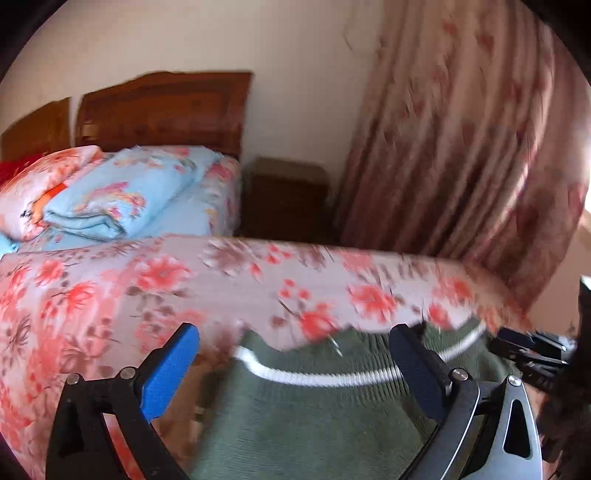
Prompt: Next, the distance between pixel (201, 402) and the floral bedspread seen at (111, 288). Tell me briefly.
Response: Estimated: 0.188 metres.

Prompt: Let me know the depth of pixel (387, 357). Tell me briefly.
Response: Estimated at 0.204 metres.

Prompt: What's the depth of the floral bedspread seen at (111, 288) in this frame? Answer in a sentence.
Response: The camera is 0.221 metres from the floral bedspread seen at (111, 288).

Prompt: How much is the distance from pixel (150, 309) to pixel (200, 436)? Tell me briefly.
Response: About 0.153 metres apart.

